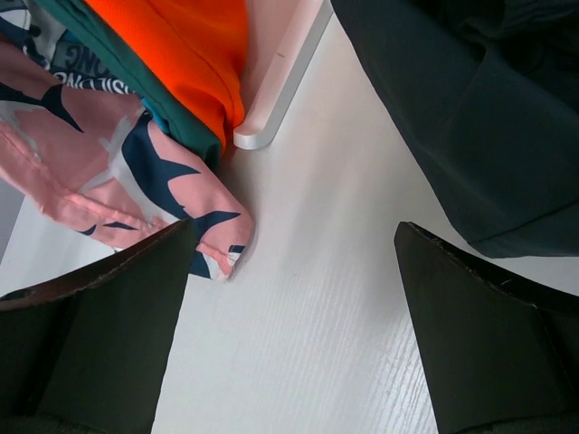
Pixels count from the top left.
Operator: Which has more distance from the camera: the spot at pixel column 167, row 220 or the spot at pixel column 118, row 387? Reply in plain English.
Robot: Checking the spot at pixel column 118, row 387 against the spot at pixel column 167, row 220, the farther from the camera turns out to be the spot at pixel column 167, row 220.
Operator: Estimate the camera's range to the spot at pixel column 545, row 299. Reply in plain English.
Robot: From where the picture was taken, the spot at pixel column 545, row 299 is about 0.067 m away.
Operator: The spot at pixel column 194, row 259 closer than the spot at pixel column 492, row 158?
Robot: No.
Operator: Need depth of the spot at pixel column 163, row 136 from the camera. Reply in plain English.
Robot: The distance from the camera to the spot at pixel column 163, row 136 comes out to 0.234 m.
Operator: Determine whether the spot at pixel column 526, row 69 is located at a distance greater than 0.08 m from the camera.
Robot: Yes.
